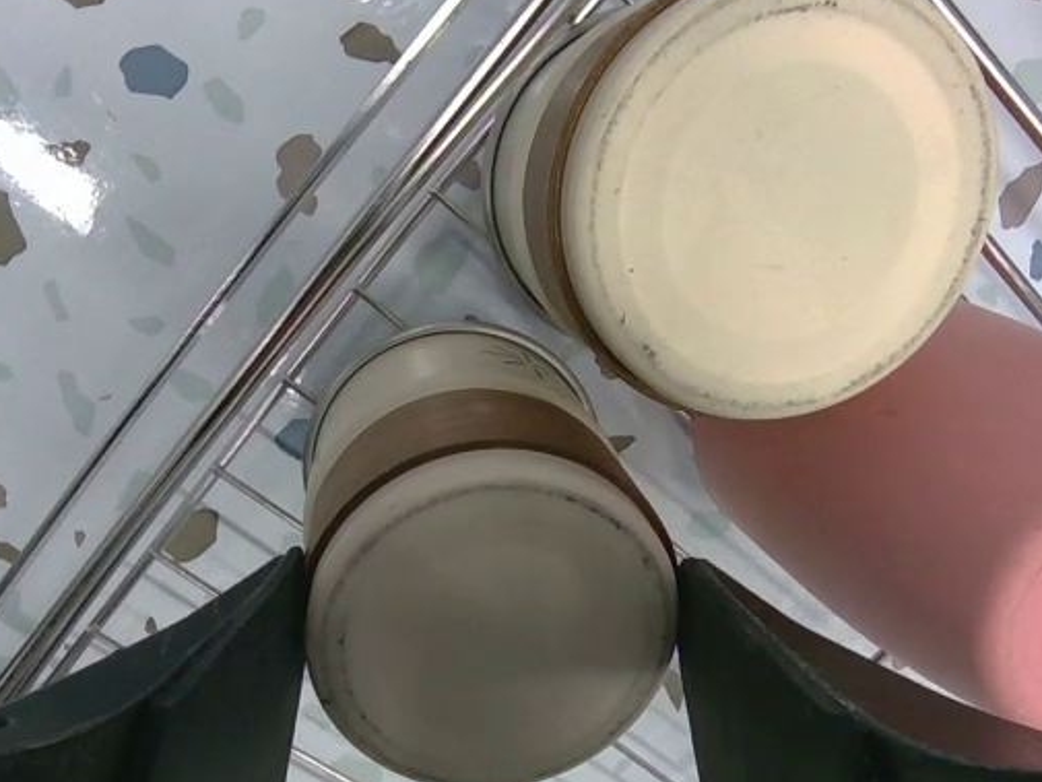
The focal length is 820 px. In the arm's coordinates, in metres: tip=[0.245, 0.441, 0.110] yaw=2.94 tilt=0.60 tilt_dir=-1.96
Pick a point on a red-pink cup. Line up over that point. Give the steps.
Red-pink cup: at (960, 508)
Going straight down, the gripper lands at: (493, 578)
Offset right in the picture ~ 0.072 m
Offset up in the picture ~ 0.019 m
Picture right, in the arm's axes = (cos(yaw), sin(yaw)) = (cos(2.94), sin(2.94)) = (-0.980, 0.200)
Picture up, in the arm's axes = (-sin(yaw), cos(yaw)) = (-0.200, -0.980)
Move = offset right * picture right + offset up * picture up = 0.072 * (-0.980, 0.200) + 0.019 * (-0.200, -0.980) = (-0.074, -0.004) m
Goal = tip + move = (0.245, 0.441) + (-0.074, -0.004) = (0.171, 0.437) m
Distance to move = sqrt((-0.074)**2 + (-0.004)**2) = 0.074 m
Lined up before the move (within 0.02 m)? 0.074 >= 0.02, so no
